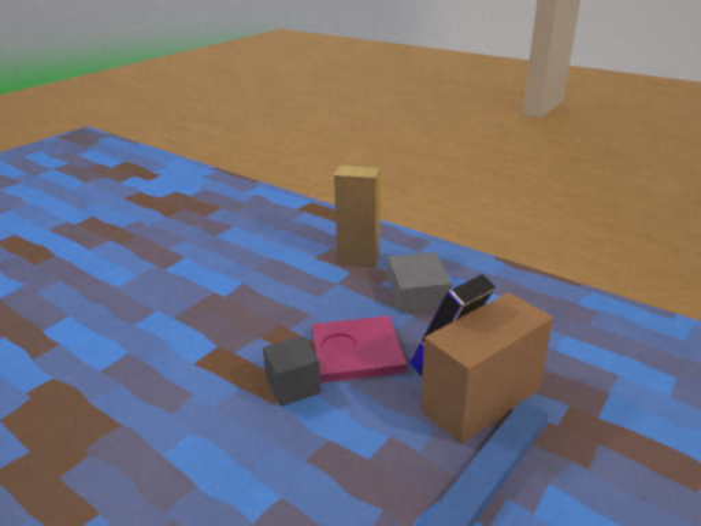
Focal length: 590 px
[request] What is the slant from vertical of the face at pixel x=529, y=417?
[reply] about 90 degrees
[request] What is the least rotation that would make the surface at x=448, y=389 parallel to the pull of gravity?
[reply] about 0 degrees
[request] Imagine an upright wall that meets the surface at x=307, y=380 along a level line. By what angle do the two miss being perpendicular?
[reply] about 90 degrees
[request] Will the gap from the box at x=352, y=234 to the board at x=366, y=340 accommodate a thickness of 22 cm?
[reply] no
